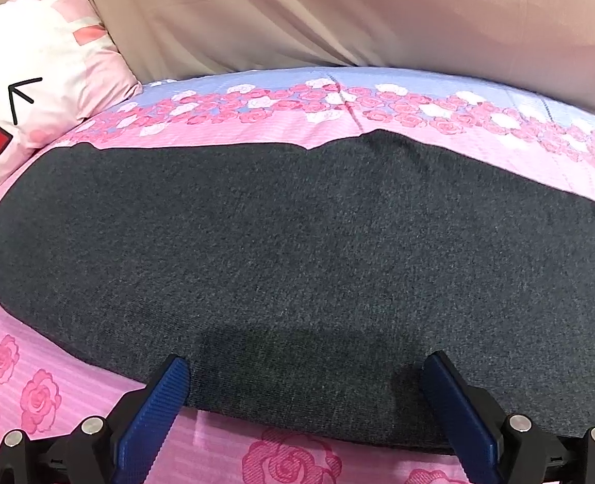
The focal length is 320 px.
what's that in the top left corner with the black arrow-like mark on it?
It's a pale pink and white pillow.
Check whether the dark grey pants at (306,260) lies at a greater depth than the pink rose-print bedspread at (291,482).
Yes
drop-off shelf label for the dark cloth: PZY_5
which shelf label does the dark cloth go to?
PZY_5
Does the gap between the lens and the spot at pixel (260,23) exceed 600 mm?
No
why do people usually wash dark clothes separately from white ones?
So the dark dye doesn't bleed onto the white clothes.
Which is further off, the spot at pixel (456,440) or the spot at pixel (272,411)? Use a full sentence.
Of the spot at pixel (456,440) and the spot at pixel (272,411), the more distant from the viewpoint is the spot at pixel (272,411).
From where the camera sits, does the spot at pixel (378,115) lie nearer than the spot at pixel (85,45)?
Yes
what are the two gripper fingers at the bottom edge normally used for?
They're used for grasping and holding objects.
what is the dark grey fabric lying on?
It's lying on a pink bedspread with a flower print.
